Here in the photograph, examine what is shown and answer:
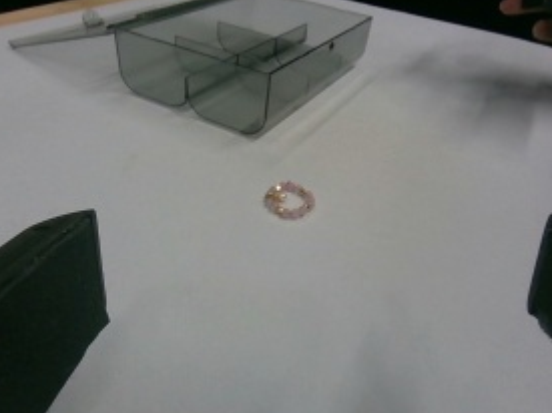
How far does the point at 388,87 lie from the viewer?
379mm

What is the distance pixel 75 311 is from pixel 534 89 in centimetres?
45.1

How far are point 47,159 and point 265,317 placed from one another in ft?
0.529

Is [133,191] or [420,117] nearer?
[133,191]

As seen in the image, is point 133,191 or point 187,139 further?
point 187,139

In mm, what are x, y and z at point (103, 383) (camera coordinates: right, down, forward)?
(-59, 61, 147)

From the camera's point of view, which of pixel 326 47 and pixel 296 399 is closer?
pixel 296 399

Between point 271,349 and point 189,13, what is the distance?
295 millimetres

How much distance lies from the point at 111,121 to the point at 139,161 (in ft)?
0.171

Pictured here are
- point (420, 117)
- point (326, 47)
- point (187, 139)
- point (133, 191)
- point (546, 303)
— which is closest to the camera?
point (546, 303)

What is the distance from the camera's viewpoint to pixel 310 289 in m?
0.191

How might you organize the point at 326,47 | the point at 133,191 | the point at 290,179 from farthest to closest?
the point at 326,47
the point at 290,179
the point at 133,191

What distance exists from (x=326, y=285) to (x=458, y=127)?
0.205 metres

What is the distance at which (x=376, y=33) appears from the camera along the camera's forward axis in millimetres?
499

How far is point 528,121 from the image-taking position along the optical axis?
0.352 metres

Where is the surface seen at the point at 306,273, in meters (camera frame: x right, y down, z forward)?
(0.014, 0.030, 0.198)

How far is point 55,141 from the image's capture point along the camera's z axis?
261mm

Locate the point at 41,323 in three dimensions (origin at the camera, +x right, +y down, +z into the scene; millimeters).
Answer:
(-37, 19, 68)

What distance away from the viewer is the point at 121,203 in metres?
0.222

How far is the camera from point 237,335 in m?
0.169

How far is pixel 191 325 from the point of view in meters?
0.170

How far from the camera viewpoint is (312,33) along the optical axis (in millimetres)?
413

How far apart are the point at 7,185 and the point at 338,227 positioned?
173mm
